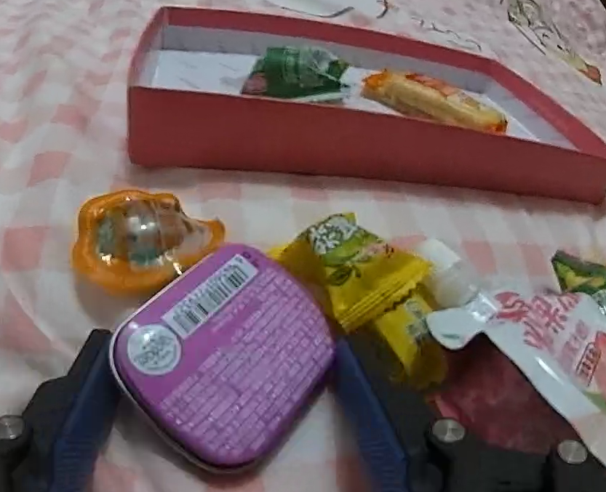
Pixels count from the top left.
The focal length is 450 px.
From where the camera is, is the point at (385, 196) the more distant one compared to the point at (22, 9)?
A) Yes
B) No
B) No
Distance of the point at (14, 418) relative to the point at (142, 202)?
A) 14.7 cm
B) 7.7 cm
B) 7.7 cm
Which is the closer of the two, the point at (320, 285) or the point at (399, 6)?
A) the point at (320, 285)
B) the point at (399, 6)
A) the point at (320, 285)
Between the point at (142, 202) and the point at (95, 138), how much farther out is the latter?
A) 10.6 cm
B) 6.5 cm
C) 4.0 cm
C) 4.0 cm
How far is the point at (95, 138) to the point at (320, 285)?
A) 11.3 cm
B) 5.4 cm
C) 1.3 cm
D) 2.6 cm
A) 11.3 cm
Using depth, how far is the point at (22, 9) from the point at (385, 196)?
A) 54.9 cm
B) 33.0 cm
B) 33.0 cm
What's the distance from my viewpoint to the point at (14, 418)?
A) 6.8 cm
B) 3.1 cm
A) 6.8 cm
